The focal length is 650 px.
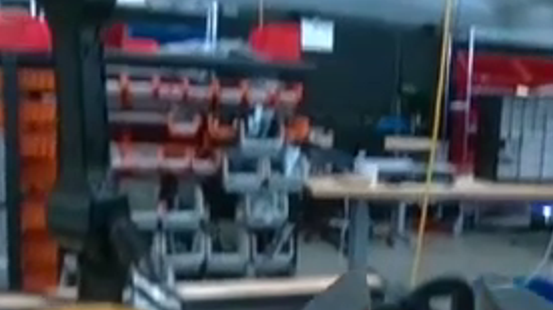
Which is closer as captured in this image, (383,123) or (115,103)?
(115,103)

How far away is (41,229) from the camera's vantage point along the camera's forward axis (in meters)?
2.663

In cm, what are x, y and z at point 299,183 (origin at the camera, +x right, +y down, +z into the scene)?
(8.5, 10.0, 230.7)

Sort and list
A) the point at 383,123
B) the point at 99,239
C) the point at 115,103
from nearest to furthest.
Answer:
the point at 99,239, the point at 115,103, the point at 383,123

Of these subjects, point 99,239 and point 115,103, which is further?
point 115,103

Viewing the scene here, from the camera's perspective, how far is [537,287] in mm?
2788

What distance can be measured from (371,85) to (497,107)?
1.569 metres

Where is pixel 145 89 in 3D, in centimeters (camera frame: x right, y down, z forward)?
(-42.8, -21.6, 224.6)

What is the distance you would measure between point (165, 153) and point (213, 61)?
0.353m

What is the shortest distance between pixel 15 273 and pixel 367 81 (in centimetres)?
229.6

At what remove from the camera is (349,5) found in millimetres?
5030

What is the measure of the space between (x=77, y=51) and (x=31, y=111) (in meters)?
2.061

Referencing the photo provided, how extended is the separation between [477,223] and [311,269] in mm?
1530

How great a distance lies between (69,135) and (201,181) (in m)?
1.641

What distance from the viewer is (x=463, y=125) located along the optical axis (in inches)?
142.16

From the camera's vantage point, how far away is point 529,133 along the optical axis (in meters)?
2.507

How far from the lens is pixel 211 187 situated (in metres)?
2.337

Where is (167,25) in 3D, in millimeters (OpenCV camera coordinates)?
(-626, -757, 3970)

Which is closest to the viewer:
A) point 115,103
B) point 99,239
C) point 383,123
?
point 99,239

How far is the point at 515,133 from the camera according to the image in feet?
8.207

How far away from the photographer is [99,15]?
0.674 m

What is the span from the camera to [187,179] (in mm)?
2300

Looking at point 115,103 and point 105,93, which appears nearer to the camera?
point 105,93
